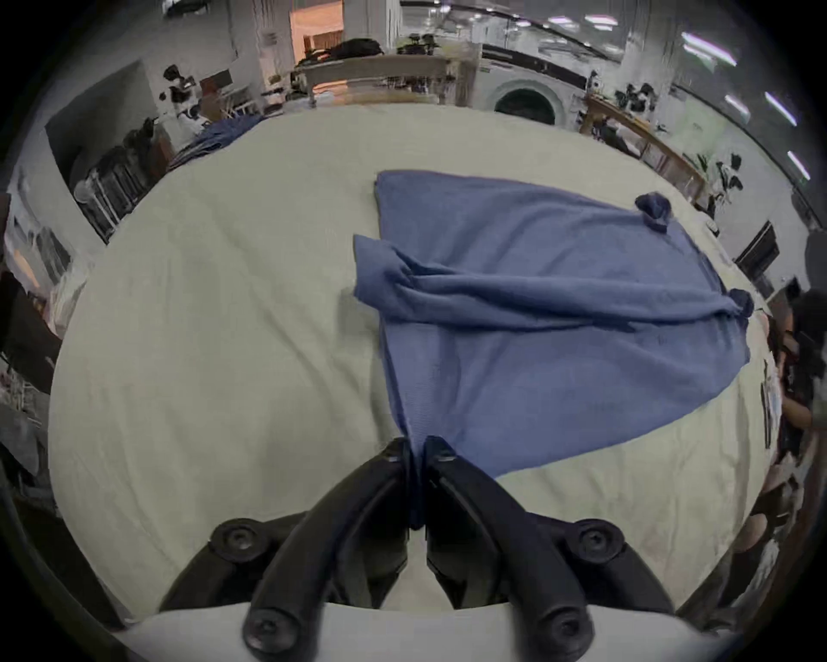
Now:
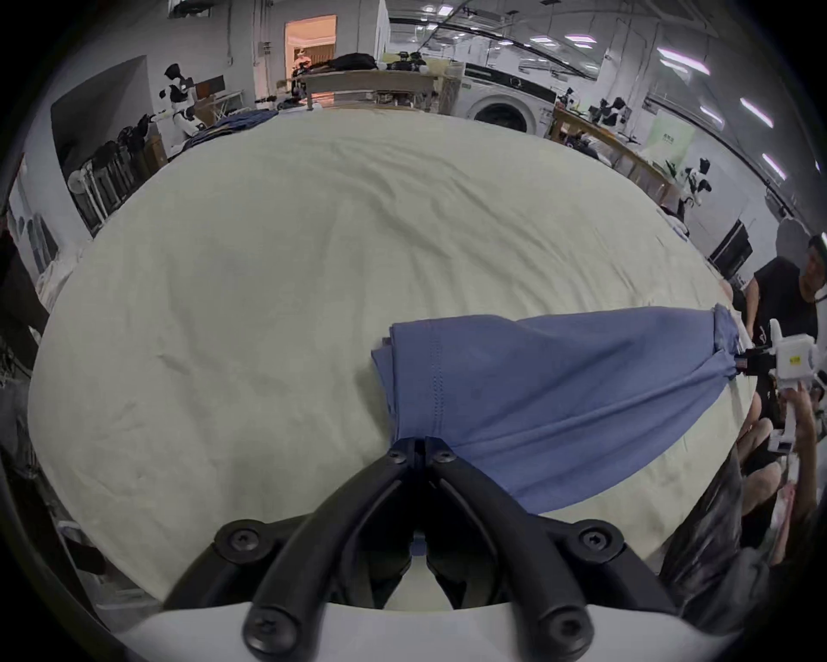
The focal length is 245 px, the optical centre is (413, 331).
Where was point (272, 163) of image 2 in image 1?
[216, 230]
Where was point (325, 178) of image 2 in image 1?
[262, 279]
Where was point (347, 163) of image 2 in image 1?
[299, 234]
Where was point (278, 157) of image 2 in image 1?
[226, 215]
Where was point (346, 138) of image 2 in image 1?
[315, 169]
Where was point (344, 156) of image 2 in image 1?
[300, 214]
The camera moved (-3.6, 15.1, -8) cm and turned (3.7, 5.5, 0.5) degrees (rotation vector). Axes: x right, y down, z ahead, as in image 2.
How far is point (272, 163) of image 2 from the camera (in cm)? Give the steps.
In image 1: (216, 230)
Lens distortion: too large to triangulate
Depth: about 27.3 cm
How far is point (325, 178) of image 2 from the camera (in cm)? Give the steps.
In image 1: (262, 279)
Lens distortion: too large to triangulate
Depth: about 24.3 cm
